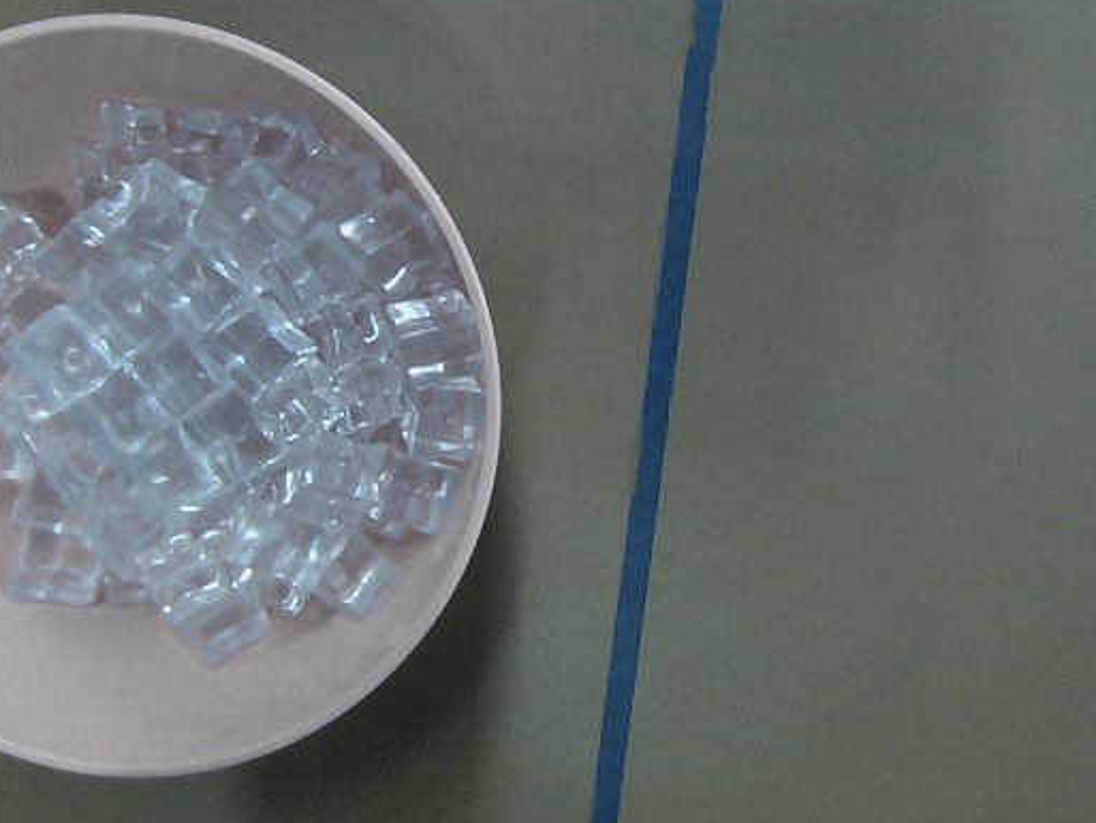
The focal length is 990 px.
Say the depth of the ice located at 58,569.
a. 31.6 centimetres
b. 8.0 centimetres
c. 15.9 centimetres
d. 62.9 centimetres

a.

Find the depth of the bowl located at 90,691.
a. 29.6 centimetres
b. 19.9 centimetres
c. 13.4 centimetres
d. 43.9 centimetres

a.

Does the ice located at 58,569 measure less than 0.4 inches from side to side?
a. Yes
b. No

b.

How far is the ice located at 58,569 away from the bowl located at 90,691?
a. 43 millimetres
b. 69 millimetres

a.

